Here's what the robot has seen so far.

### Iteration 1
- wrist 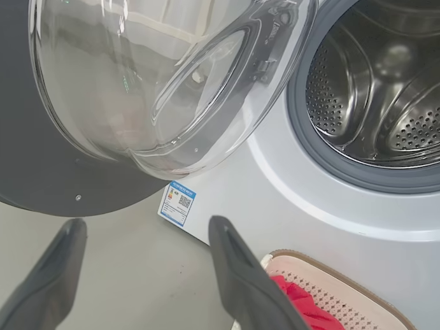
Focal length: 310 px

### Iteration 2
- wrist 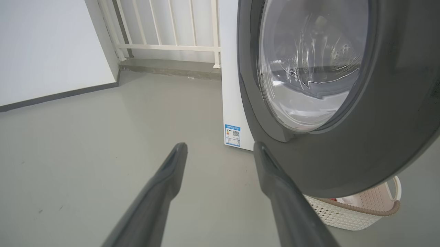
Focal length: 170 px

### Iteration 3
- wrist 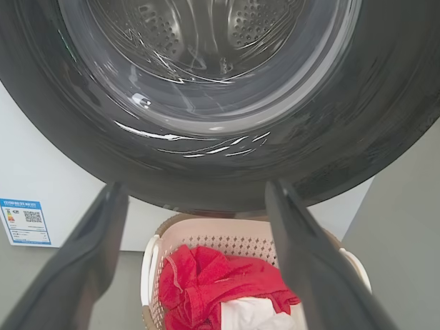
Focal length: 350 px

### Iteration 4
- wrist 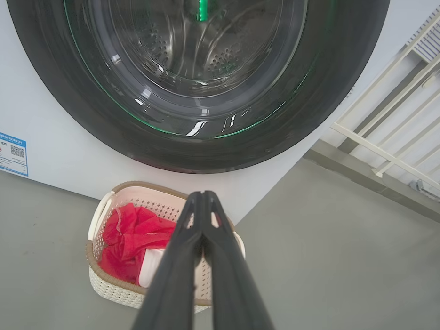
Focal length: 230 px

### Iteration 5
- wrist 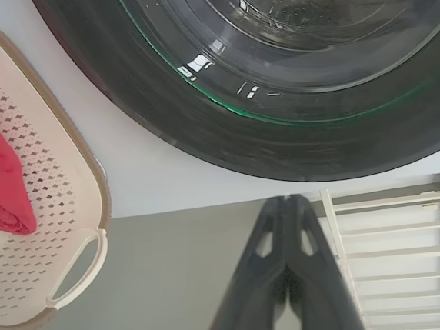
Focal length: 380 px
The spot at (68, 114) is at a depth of 50.2 centimetres.
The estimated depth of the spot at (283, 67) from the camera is 43.0 centimetres.
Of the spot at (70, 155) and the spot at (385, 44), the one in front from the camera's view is the spot at (385, 44).
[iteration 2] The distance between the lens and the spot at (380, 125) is 16.7 centimetres.
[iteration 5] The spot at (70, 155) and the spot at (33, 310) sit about 18.9 centimetres from each other.
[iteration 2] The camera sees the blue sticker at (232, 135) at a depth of 67.9 centimetres.
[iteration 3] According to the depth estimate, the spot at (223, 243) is 58.2 centimetres from the camera.
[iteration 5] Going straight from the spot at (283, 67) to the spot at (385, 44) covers 11.6 centimetres.
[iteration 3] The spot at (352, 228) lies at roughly 78.2 centimetres from the camera.
